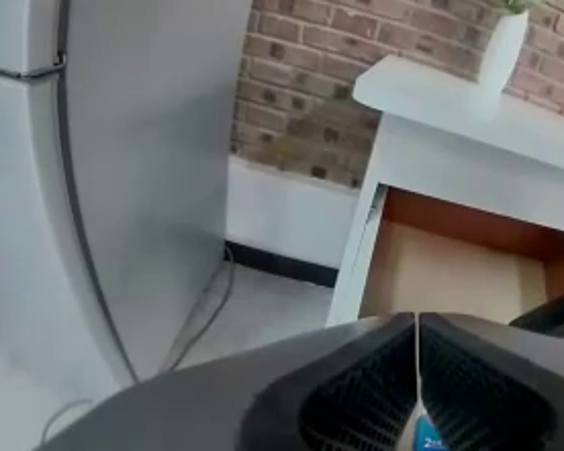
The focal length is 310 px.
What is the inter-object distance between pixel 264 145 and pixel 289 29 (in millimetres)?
332

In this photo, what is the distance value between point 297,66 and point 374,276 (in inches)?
23.99

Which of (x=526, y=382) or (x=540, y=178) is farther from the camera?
(x=540, y=178)

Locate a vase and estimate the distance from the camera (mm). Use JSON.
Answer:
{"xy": [507, 39], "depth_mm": 461}

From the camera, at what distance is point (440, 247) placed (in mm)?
406

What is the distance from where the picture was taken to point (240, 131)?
0.915 m

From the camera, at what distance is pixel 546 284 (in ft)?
1.167

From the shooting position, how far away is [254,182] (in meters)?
0.959

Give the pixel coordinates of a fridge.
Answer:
[13, 9]

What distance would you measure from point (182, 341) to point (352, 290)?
0.789 meters

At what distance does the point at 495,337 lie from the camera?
0.254 feet

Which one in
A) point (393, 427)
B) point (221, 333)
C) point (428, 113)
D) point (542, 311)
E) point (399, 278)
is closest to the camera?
point (393, 427)

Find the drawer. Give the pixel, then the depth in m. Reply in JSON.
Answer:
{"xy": [456, 264], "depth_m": 0.393}

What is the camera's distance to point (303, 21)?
69.0cm

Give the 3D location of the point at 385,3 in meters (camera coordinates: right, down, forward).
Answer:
(0.206, -0.533, 0.596)

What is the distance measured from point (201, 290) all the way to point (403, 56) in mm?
865

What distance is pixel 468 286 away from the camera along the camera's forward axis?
1.235ft

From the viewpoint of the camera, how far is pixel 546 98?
562 mm

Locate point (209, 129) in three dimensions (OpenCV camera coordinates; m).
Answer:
(-0.173, -0.212, 0.728)

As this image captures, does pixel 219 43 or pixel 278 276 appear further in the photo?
pixel 278 276
